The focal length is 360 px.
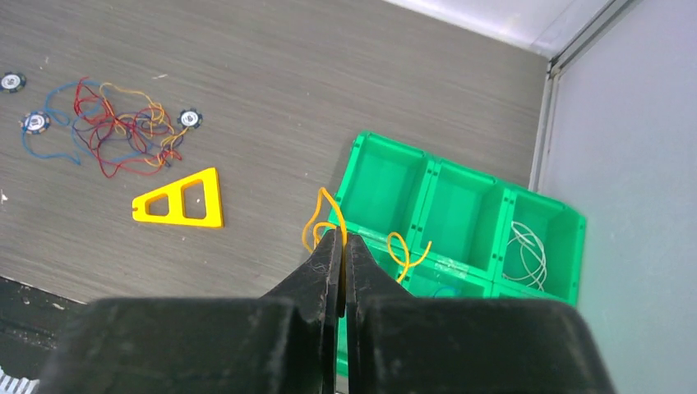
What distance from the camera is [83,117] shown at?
0.574 meters

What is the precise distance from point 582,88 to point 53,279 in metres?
0.920

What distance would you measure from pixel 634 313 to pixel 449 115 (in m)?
0.404

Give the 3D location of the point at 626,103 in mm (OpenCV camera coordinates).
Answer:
(414, -143, 527)

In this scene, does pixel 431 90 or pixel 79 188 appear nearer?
pixel 79 188

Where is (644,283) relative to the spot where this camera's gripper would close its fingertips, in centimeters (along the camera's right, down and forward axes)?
(34.2, 8.2, 25.5)

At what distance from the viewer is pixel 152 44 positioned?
0.629m

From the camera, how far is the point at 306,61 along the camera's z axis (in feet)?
2.145

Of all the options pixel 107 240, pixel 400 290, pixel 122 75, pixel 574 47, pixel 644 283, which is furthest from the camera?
pixel 574 47

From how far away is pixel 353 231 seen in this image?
486 mm

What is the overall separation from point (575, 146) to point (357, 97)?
1.291 feet

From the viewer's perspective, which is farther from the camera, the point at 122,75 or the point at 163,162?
the point at 122,75

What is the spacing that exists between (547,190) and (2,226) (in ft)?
2.845

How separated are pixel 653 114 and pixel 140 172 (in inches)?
29.46

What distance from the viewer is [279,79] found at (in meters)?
0.636

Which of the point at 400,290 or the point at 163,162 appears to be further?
the point at 163,162

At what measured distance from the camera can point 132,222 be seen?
0.533 m

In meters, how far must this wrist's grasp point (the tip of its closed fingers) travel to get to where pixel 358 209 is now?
0.427

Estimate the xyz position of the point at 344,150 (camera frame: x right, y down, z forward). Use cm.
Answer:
(-1.0, -8.1, 60.7)

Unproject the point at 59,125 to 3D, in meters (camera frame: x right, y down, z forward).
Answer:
(-0.469, -0.118, 0.566)

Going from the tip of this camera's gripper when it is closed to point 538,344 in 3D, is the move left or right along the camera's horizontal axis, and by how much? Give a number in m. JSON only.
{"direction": "right", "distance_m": 0.020}

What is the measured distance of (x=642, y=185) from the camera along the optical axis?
453mm

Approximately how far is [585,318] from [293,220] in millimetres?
434

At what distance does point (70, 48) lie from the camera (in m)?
0.609

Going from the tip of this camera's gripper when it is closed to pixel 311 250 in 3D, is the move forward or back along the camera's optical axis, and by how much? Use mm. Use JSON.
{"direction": "forward", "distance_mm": 400}

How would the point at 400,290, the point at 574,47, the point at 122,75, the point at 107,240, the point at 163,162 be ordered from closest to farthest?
the point at 400,290 < the point at 107,240 < the point at 163,162 < the point at 122,75 < the point at 574,47

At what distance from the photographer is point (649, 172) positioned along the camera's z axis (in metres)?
0.448
